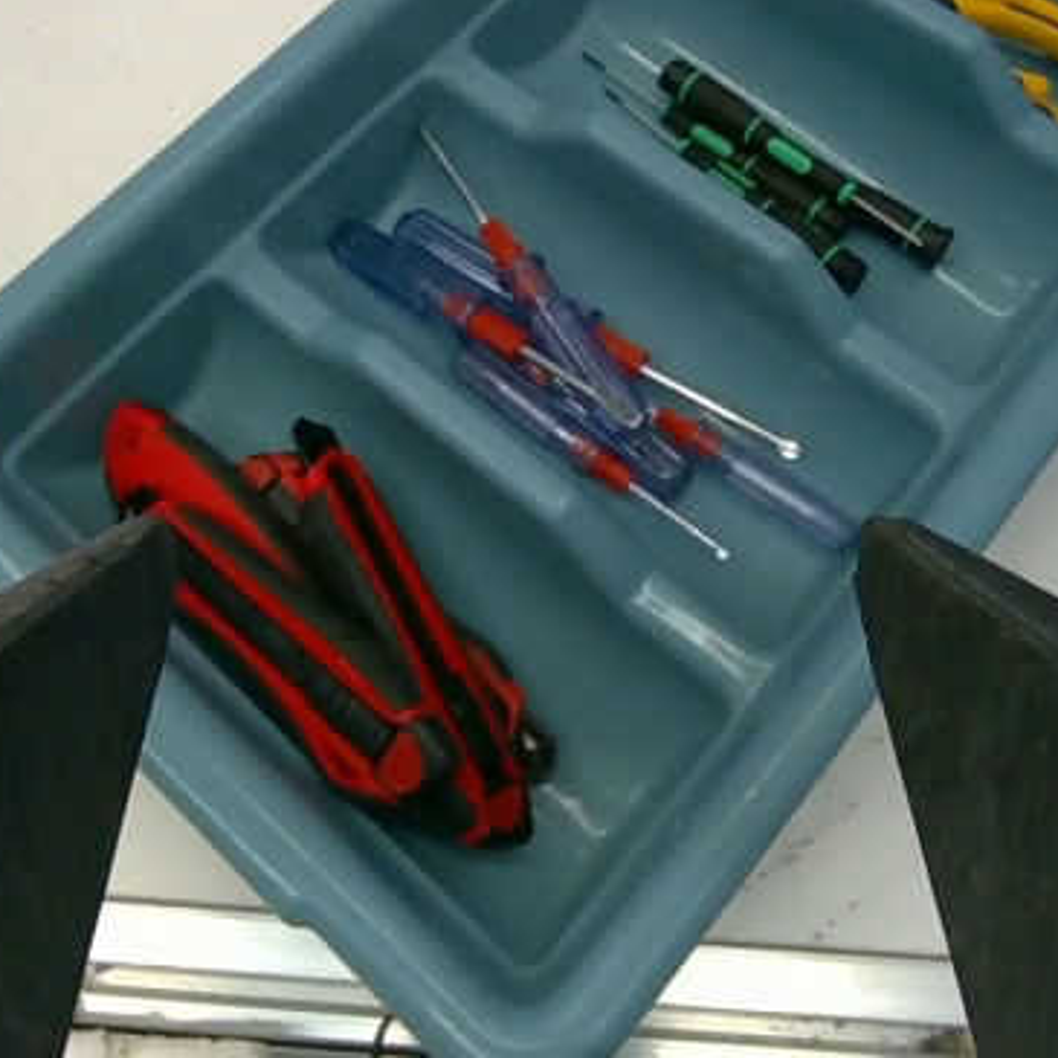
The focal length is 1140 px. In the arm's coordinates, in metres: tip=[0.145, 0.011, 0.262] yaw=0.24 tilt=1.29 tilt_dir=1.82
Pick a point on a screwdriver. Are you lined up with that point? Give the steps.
Screwdriver: at (476, 369)
Spot straight below the gripper: (562, 778)
Gap right in the picture ~ -0.028 m
Gap up in the picture ~ 0.146 m
Picture right, in the arm's axes = (cos(yaw), sin(yaw)) = (cos(0.24), sin(0.24)) = (0.971, 0.238)
Picture up, in the arm's axes = (-sin(yaw), cos(yaw)) = (-0.238, 0.971)
Move = gap right * picture right + gap up * picture up = -0.028 * (0.971, 0.238) + 0.146 * (-0.238, 0.971) = (-0.062, 0.135) m
New position = tip + move = (0.145, 0.011) + (-0.062, 0.135) = (0.083, 0.146) m
Distance to move = sqrt((-0.062)**2 + 0.135**2) = 0.149 m
Lined up (within 0.02 m)? 0.149 >= 0.02, so no
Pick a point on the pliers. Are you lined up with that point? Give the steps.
Pliers: at (1013, 13)
Spot straight below the gripper: (562, 778)
Gap right in the picture ~ 0.201 m
Gap up in the picture ~ 0.302 m
Picture right, in the arm's axes = (cos(yaw), sin(yaw)) = (cos(0.24), sin(0.24)) = (0.971, 0.238)
Picture up, in the arm's axes = (-sin(yaw), cos(yaw)) = (-0.238, 0.971)
Move = gap right * picture right + gap up * picture up = 0.201 * (0.971, 0.238) + 0.302 * (-0.238, 0.971) = (0.123, 0.341) m
New position = tip + move = (0.145, 0.011) + (0.123, 0.341) = (0.268, 0.352) m
Distance to move = sqrt(0.123**2 + 0.341**2) = 0.363 m
Lined up (within 0.02 m)? 0.363 >= 0.02, so no
